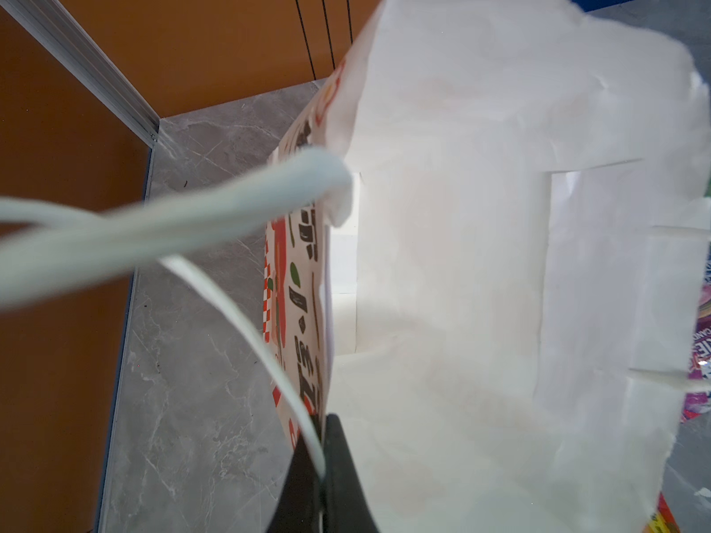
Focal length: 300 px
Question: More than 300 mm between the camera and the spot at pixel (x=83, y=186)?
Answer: Yep

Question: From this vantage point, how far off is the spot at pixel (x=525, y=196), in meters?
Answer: 0.175 m

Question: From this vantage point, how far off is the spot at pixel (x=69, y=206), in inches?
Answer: 14.9 in

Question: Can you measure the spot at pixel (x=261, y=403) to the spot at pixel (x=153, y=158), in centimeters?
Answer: 45.2 cm

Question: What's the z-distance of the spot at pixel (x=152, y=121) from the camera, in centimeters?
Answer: 53.8 cm

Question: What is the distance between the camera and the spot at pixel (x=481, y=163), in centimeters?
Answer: 16.9 cm

